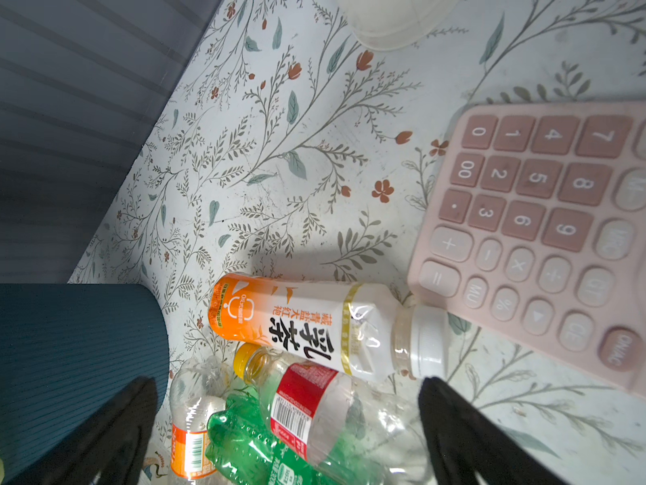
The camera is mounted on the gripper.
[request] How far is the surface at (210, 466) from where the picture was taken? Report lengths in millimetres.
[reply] 250mm.
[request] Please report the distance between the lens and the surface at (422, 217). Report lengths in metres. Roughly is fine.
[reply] 0.21m.
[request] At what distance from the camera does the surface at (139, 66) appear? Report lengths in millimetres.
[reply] 362mm.
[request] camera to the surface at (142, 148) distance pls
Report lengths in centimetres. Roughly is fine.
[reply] 42cm.
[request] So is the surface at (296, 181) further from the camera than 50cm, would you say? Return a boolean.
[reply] False
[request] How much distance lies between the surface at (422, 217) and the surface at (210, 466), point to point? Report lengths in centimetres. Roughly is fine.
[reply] 28cm.
